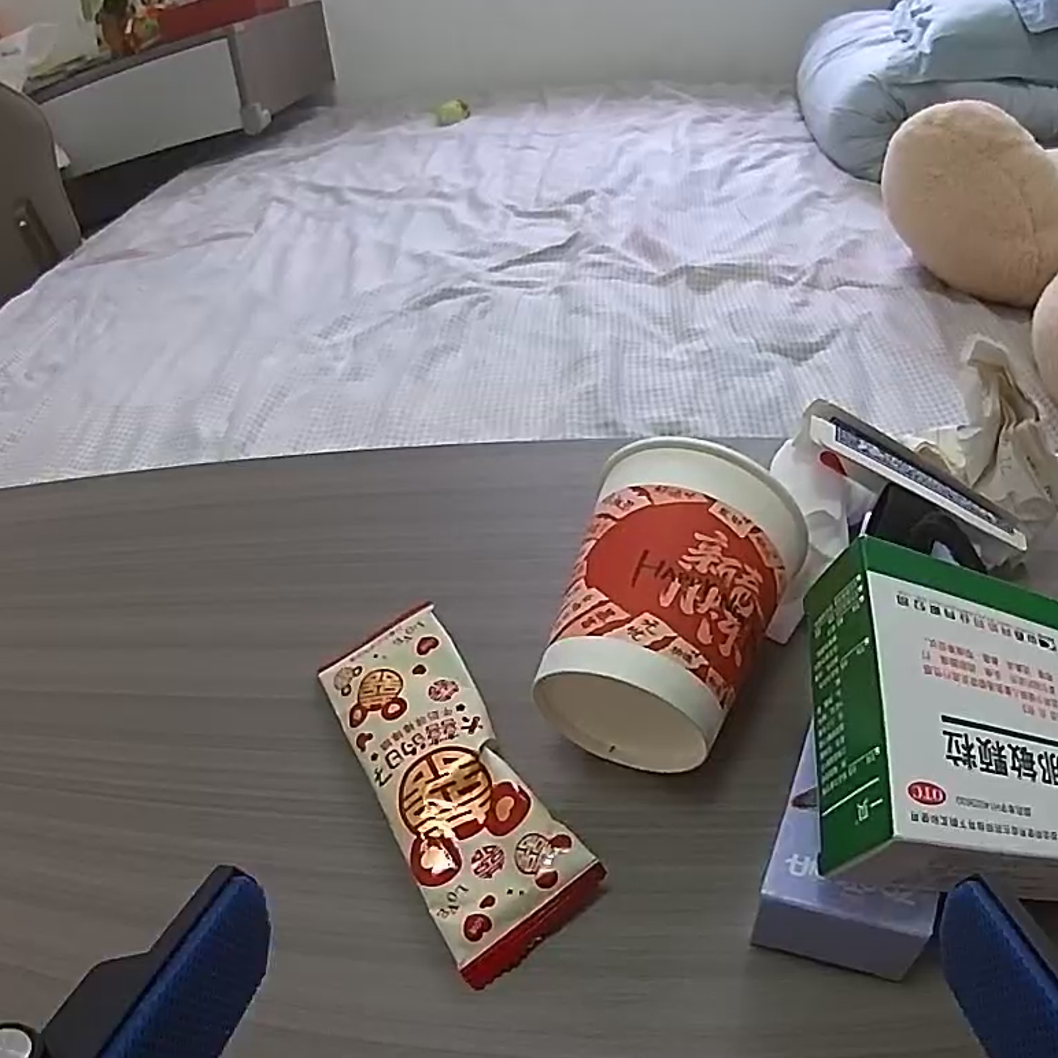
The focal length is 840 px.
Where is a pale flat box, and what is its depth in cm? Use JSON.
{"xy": [846, 909], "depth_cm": 18.8}
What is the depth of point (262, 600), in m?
0.32
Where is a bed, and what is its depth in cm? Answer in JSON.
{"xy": [468, 300], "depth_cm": 71.0}
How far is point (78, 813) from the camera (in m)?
0.25
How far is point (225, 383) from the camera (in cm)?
64.7
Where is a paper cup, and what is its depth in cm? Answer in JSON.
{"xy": [669, 616], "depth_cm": 22.4}
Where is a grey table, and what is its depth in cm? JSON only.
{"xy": [56, 683], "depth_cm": 29.7}
